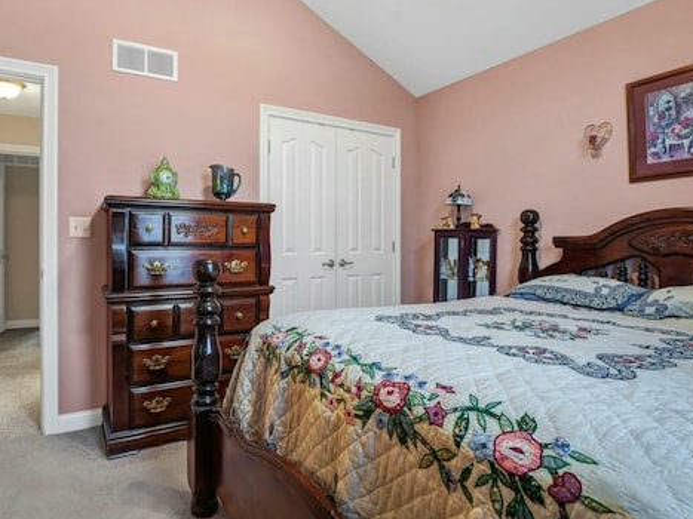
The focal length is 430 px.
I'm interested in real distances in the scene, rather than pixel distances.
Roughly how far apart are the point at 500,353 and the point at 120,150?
2.44 m

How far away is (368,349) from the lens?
1.20 m

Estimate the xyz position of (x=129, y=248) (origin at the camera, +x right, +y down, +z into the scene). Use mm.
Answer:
(-1146, -59, 2161)

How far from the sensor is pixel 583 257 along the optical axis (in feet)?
8.98

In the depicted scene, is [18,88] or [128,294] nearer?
[128,294]

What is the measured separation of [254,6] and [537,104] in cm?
213

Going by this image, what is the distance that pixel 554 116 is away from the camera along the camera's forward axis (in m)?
2.94

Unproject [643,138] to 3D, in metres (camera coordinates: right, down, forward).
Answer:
(1.65, -0.68, 2.54)

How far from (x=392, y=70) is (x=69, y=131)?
2575 millimetres

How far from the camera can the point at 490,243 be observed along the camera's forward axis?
10.8 ft

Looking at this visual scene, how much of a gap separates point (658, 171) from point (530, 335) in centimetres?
174

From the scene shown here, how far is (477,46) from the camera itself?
3.14 metres

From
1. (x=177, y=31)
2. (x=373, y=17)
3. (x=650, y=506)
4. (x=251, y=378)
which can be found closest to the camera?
(x=650, y=506)

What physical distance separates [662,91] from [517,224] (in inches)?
43.5

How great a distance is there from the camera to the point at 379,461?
957mm

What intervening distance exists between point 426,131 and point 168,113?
7.29 ft

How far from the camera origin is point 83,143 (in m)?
2.40

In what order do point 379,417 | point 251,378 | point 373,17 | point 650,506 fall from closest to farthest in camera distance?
point 650,506, point 379,417, point 251,378, point 373,17

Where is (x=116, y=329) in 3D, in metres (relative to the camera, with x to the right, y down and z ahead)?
(-1.20, 0.37, 2.14)

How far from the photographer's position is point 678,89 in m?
2.40

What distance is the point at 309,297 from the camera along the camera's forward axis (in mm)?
3330

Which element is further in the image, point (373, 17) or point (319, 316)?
point (373, 17)

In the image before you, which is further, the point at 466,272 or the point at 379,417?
the point at 466,272
